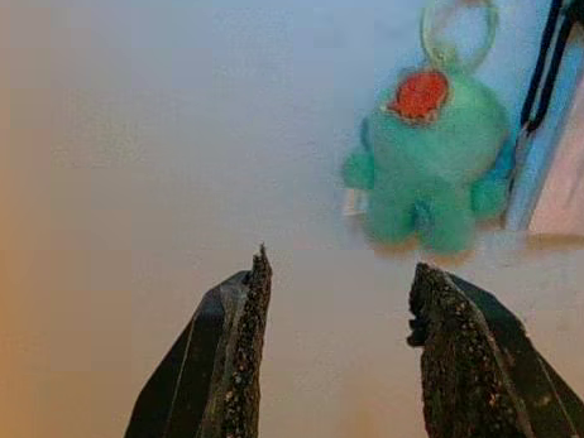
In the actual world, the black strap at column 558, row 29 is how far from the surface at column 355, row 165? Roughly is fine.
=> 0.12 m
Where along the depth axis is the black strap at column 558, row 29, counting from the camera? Roughly is fine.
=> 0.26 m
So how far away from us is the surface at column 200, row 422 in this picture? Roughly is fine.
=> 0.07 m
